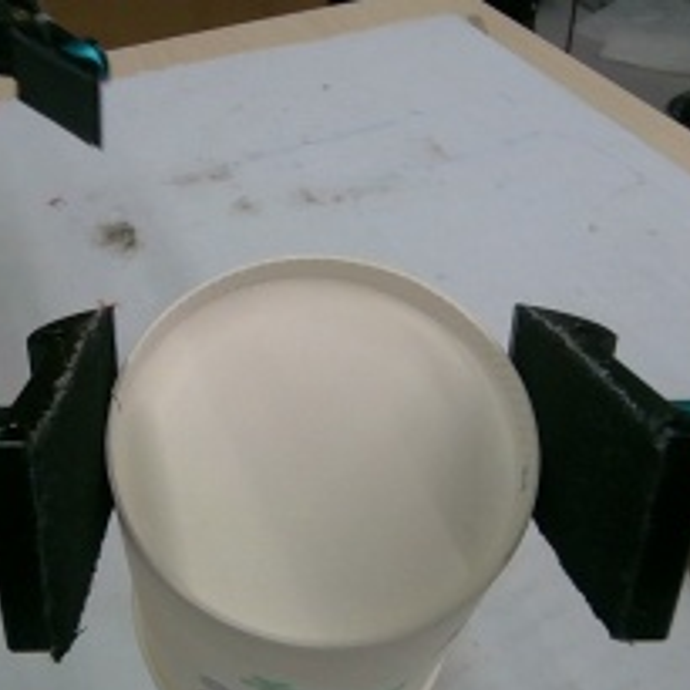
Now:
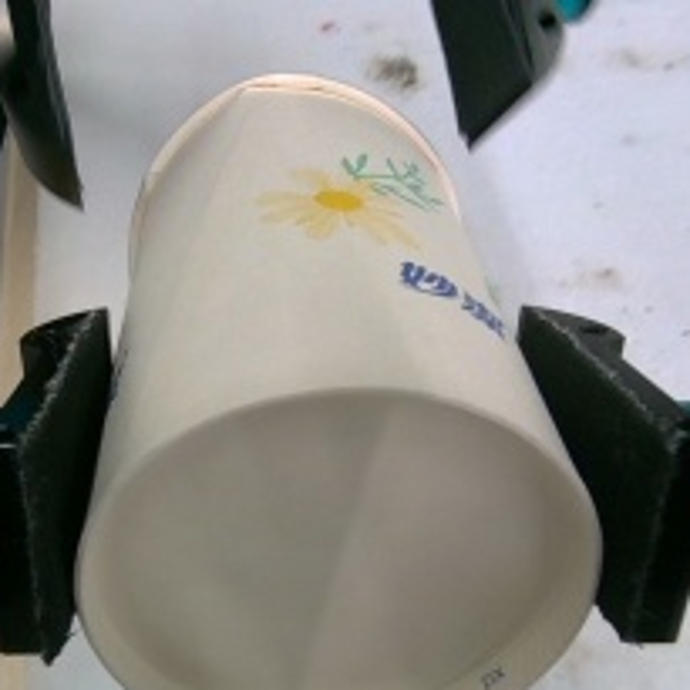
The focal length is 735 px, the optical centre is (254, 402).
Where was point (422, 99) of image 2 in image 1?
[142, 257]
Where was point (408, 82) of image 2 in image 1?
[129, 243]
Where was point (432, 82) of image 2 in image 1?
[149, 240]
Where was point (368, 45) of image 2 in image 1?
[92, 214]
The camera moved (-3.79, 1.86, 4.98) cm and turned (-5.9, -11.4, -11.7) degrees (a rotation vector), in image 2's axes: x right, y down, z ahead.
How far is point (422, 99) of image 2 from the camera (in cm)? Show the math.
Same point in image 1: (142, 257)
Lens distortion: small
With the camera's turn undone = (142, 257) rotated by (5.9, 11.4, 11.7) degrees = (327, 173)
Shift in x = 327 - 422 = -95 px
Pixels from centre = 327 - 254 = 73 px
Depth = (focal length * move right - pixels from centre * move ahead) / shift = (735 * (-3.79) - 73 * 4.98) / (-95) = (-2785.65 - 363.54) / (-95) = -3149.19 / (-95) = 33.1 cm
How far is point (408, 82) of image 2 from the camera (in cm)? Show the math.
Same point in image 1: (129, 243)
Lens distortion: small
With the camera's turn undone = (129, 243) rotated by (5.9, 11.4, 11.7) degrees = (317, 156)
Shift in x = 317 - 408 = -91 px
Pixels from centre = 317 - 254 = 63 px
Depth = (focal length * move right - pixels from centre * move ahead) / shift = (735 * (-3.79) - 63 * 4.98) / (-91) = (-2785.65 - 313.74) / (-91) = -3099.39 / (-91) = 34.1 cm
